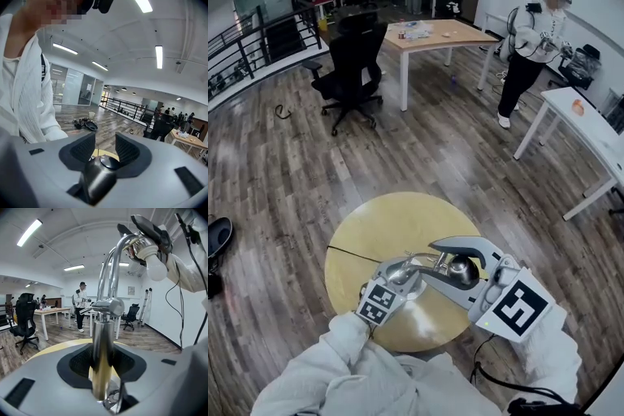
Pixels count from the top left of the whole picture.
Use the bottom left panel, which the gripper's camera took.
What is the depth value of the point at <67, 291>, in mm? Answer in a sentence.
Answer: Measured from the camera, the point at <67, 291> is 4232 mm away.
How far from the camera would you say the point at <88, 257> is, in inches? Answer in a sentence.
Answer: From the viewpoint of this photo, the point at <88, 257> is 99.9 in away.
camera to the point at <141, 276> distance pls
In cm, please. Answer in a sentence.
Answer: The point at <141, 276> lies at roughly 344.9 cm from the camera.
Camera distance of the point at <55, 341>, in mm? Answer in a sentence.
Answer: The point at <55, 341> appears at a camera distance of 1215 mm.
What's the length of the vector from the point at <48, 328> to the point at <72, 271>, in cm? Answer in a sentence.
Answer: The actual distance between the point at <48, 328> and the point at <72, 271> is close to 396.4 cm.
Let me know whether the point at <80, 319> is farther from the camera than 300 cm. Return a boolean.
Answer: False
